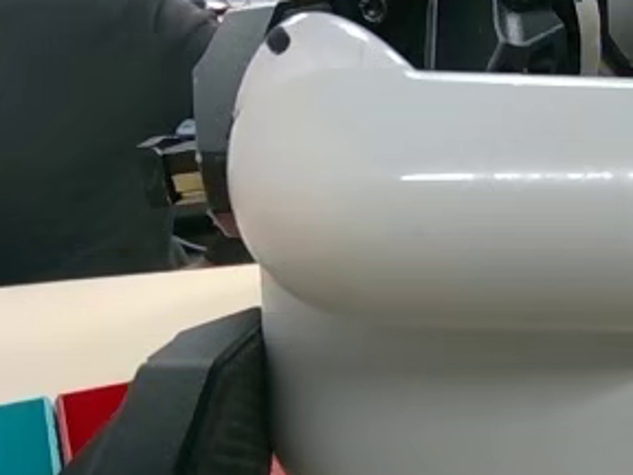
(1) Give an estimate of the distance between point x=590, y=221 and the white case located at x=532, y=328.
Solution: I'd say 0.013 metres.
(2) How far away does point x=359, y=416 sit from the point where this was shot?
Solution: Somewhere near 0.084 metres.
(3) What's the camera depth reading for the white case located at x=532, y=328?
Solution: It's 0.075 metres away.
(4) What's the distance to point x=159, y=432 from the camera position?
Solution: About 0.073 metres from the camera.
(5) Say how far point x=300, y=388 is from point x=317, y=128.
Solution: Looks like 0.028 metres.
